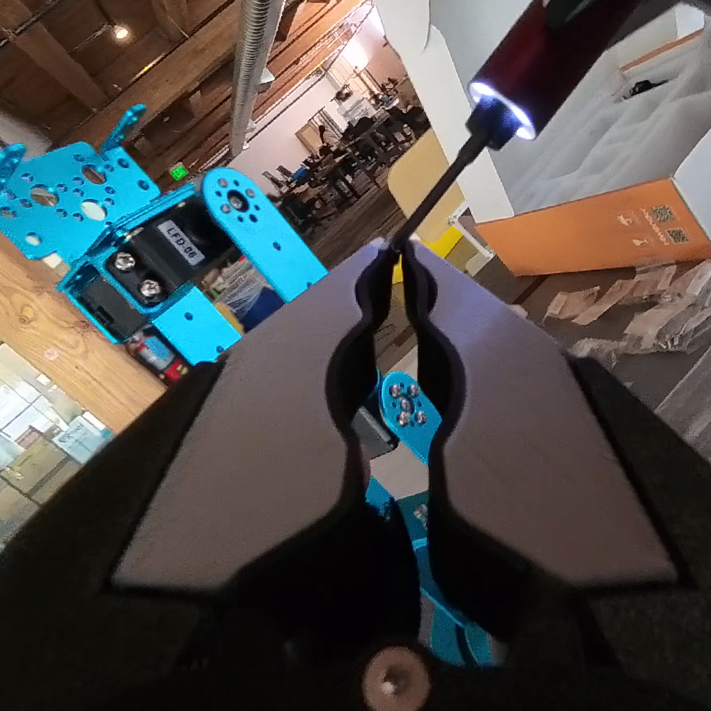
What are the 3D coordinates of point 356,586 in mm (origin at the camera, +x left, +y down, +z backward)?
(-2, 95, -257)

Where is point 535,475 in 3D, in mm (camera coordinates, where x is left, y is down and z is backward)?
(-23, 15, -76)

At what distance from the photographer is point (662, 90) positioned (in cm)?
63.3

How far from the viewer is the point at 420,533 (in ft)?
0.82

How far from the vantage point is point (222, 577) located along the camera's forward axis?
0.223ft

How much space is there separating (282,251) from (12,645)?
14.2 centimetres

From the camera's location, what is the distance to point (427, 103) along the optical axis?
0.57 metres

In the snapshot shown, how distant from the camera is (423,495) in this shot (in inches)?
10.21

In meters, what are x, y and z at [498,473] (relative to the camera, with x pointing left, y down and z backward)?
(-0.019, 0.015, -0.076)

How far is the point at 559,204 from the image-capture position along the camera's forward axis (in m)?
0.60

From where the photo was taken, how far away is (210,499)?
7.6 cm

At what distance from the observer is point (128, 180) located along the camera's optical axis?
21.5cm

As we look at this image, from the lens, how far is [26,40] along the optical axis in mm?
4353
